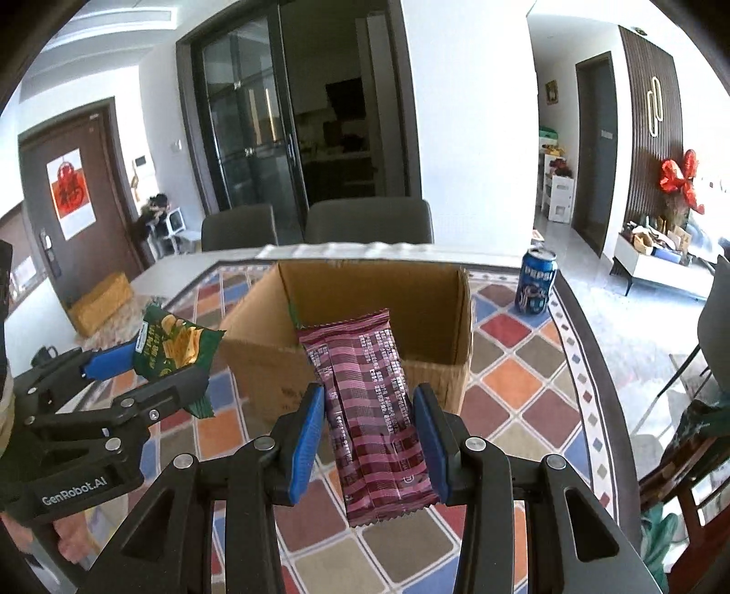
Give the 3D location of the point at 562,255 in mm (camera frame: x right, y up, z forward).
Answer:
(1802, 555, 2125)

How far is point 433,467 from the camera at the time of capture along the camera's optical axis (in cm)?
7.8

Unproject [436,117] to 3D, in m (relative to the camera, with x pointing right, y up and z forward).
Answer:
(0.319, 0.928, 1.058)

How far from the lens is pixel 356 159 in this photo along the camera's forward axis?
292.0cm

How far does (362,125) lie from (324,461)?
326.5cm

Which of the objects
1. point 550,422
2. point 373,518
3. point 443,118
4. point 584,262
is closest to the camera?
point 373,518

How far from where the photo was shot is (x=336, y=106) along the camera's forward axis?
2.52 meters

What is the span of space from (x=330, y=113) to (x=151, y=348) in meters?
3.37

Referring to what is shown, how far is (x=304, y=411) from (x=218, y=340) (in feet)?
0.22

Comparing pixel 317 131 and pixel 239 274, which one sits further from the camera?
pixel 317 131

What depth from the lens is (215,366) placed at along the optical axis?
42.4cm

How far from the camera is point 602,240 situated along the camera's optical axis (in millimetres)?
2017

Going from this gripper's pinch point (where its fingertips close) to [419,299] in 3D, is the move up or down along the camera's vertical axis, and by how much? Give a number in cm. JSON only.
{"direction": "up", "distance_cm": 5.4}

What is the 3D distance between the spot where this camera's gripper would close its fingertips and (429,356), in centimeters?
26.0

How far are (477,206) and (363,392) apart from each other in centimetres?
141.7

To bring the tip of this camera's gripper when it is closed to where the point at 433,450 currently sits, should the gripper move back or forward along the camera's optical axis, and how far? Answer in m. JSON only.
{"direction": "back", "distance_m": 0.048}

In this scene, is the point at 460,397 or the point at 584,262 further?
the point at 584,262

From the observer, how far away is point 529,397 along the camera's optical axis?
0.31 metres

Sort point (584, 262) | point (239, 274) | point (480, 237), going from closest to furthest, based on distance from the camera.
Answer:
1. point (239, 274)
2. point (480, 237)
3. point (584, 262)

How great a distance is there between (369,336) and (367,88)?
171.0 cm

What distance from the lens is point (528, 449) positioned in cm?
25.6

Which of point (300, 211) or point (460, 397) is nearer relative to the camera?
point (460, 397)

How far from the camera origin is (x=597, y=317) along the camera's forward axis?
1.42 m

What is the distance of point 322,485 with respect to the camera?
0.851ft

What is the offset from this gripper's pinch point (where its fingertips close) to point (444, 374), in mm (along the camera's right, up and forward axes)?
(50, -4, 55)

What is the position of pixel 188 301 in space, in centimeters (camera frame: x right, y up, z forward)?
(-47.0, 3.4, 62.5)

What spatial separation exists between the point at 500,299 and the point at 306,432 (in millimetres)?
486
